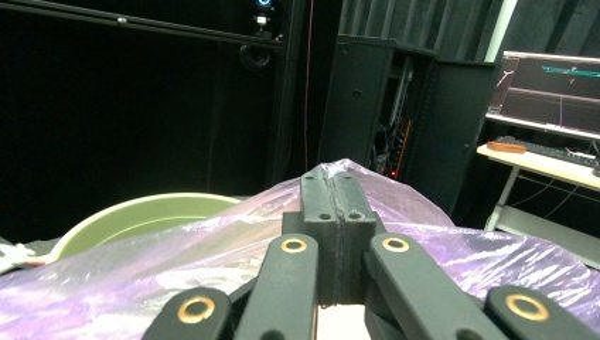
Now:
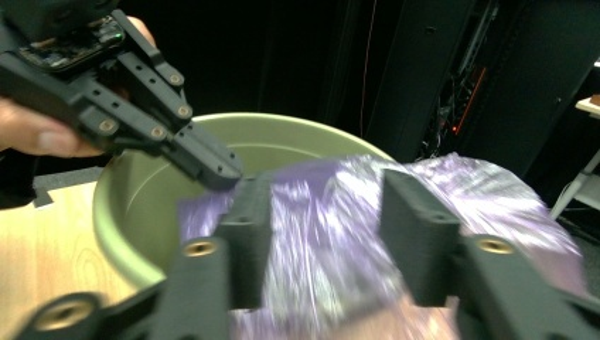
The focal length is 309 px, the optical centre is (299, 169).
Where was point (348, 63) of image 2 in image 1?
[290, 122]
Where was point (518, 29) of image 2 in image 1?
[430, 88]
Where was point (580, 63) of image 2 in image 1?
[477, 115]
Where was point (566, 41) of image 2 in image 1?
[464, 99]
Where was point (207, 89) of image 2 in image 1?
[156, 155]
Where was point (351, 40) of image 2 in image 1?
[290, 103]
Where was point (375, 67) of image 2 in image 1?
[314, 125]
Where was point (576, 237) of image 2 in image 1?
hidden
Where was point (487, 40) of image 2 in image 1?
[408, 97]
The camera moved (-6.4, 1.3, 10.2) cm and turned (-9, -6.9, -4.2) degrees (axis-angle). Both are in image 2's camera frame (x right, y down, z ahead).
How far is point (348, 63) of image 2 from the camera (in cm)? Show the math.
In image 1: (290, 122)
Lens distortion: small
Corrected for the turn = (290, 122) rotated by (9, 6.9, 4.2) degrees = (333, 71)
Disparity in x = 333 - 348 = -15 px
Pixels from centre = 333 - 299 = 34 px
Depth = (focal length · move right - pixels from centre · move ahead) / disparity = (309 · (-6.4) - 34 · 10.2) / (-15) = (-1977.6 - 346.8) / (-15) = -2324.4 / (-15) = 155.0 cm
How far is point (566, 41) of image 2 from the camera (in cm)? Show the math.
In image 1: (464, 99)
Lens distortion: small
Corrected for the turn = (464, 99) rotated by (9, 6.9, 4.2) degrees = (533, 53)
Disparity in x = 533 - 566 = -33 px
Pixels from centre = 533 - 299 = 234 px
Depth = (focal length · move right - pixels from centre · move ahead) / disparity = (309 · (-6.4) - 234 · 10.2) / (-33) = (-1977.6 - 2386.8) / (-33) = -4364.4 / (-33) = 132.3 cm
